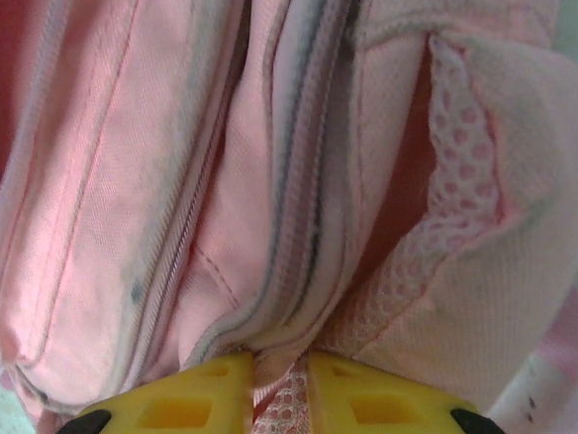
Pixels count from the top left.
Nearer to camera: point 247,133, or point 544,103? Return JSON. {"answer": "point 544,103"}
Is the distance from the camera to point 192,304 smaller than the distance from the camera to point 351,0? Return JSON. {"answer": false}
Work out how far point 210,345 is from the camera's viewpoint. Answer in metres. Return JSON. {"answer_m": 0.088}
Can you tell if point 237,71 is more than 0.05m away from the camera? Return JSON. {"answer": true}
